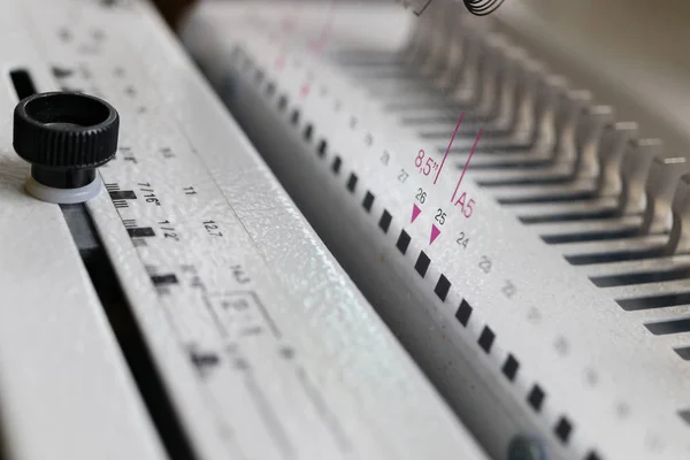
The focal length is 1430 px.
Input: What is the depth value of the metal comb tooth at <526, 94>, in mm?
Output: About 405 millimetres from the camera.
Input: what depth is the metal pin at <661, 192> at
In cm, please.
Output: The camera is 35.6 centimetres from the metal pin at <661, 192>.
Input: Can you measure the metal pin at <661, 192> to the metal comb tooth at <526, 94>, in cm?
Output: That's roughly 6.3 centimetres.
